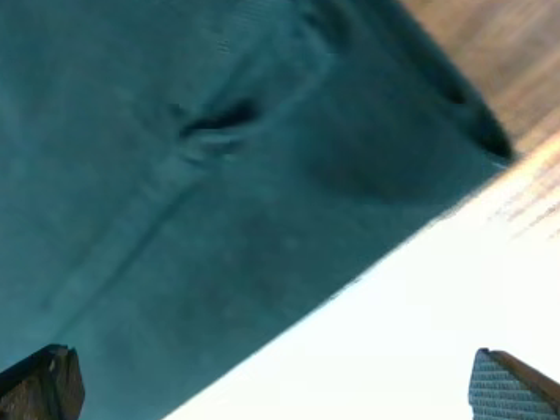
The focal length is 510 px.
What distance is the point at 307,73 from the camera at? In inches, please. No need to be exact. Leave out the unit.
5
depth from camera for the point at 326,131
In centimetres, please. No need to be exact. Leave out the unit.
13
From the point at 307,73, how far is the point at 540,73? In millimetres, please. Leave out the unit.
51
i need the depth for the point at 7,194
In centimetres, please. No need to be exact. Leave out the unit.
19
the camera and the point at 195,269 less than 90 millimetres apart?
no
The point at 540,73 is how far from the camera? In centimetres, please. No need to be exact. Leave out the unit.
10
